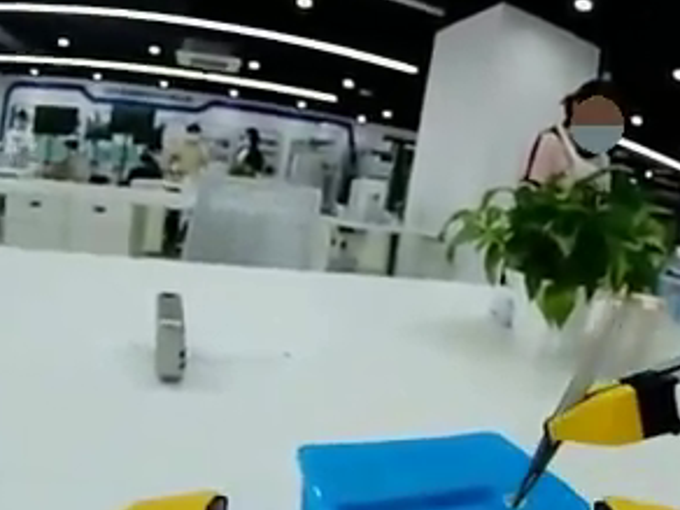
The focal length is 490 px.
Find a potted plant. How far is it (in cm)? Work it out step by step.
Pixel: (583, 241)
Endpoints: (549, 184), (570, 323)
Span in pixels = sqrt((570 - 549)^2 + (323 - 184)^2) = 141 px
Real span: about 23.2 cm
Depth = focal length * real span / span in pixels = 490 * 23.2 / 141 = 80.6 cm
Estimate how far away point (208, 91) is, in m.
4.59
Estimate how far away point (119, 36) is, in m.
4.14
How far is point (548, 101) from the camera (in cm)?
319.7
